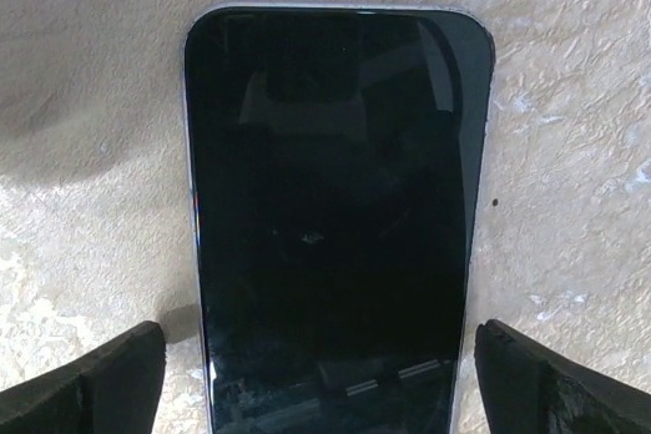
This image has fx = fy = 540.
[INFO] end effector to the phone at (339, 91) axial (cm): 3.3
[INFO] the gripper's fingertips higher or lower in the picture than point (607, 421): higher
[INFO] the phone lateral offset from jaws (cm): right 0.5
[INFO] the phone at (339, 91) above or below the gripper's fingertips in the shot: above
